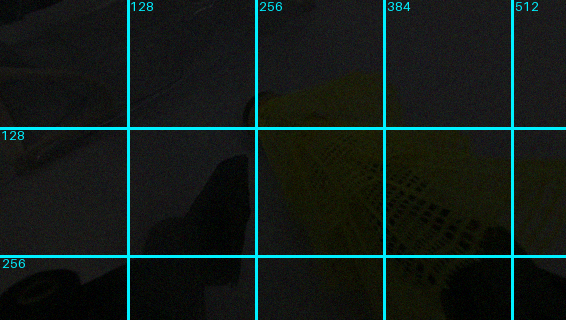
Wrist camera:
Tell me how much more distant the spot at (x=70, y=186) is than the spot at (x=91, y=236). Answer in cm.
2.2 cm.

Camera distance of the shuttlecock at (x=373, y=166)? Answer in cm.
7.5 cm.

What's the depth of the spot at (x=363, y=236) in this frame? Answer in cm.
7.4 cm.

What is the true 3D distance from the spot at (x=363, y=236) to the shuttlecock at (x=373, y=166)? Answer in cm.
1.8 cm.

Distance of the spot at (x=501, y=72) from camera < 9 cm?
No.

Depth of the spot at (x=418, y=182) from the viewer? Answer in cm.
6.9 cm.

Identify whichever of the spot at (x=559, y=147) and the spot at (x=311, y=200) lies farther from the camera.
The spot at (x=559, y=147).

